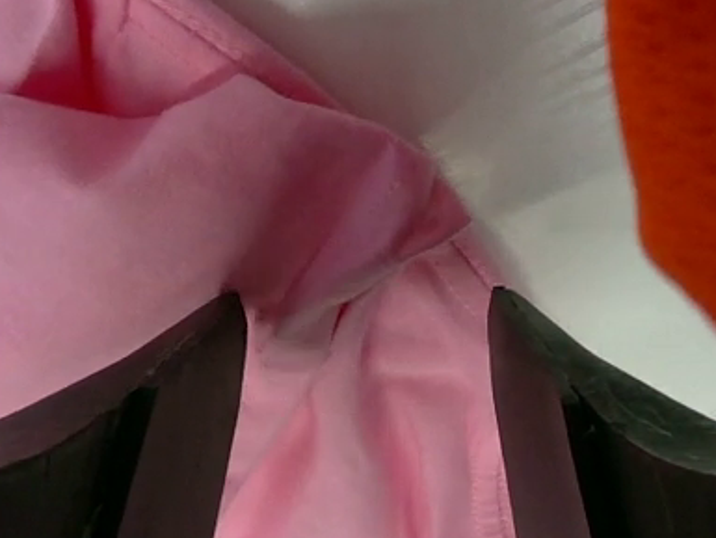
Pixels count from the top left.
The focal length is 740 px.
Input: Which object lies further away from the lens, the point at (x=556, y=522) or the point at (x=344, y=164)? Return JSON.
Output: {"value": "point at (x=344, y=164)"}
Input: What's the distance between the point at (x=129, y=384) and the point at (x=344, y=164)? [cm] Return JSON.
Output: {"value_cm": 6.3}
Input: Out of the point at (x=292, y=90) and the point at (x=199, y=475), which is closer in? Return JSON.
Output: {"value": "point at (x=199, y=475)"}
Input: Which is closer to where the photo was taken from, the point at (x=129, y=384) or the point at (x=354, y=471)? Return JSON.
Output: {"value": "point at (x=129, y=384)"}
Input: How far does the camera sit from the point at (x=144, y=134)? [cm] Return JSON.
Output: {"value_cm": 14.2}
